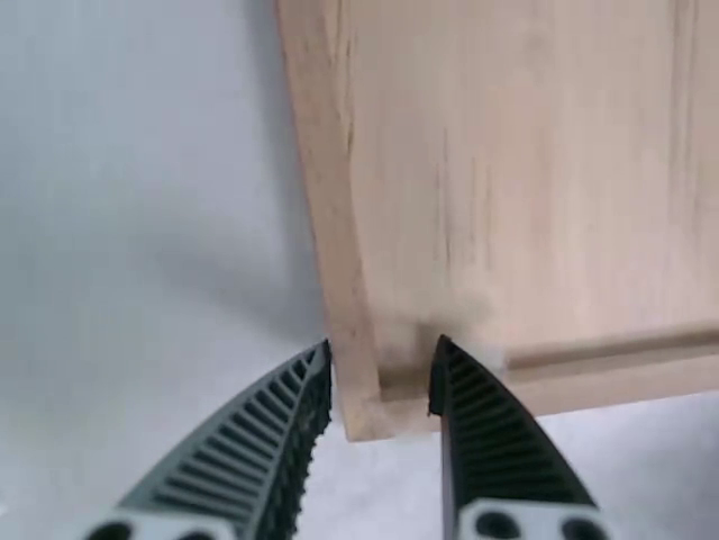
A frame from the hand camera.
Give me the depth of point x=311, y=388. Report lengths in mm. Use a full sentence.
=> Point x=311, y=388 lies at roughly 108 millimeters from the camera.
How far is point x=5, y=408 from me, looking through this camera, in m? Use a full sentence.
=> The distance between the lens and point x=5, y=408 is 0.126 meters.
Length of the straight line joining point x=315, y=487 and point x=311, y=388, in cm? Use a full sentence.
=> The distance of point x=315, y=487 from point x=311, y=388 is about 4.4 centimeters.
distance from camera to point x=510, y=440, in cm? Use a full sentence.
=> Measured from the camera, point x=510, y=440 is 9.1 centimeters away.
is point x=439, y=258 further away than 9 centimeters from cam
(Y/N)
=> Y
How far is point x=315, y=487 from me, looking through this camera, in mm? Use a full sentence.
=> From the lens, point x=315, y=487 is about 136 millimeters away.
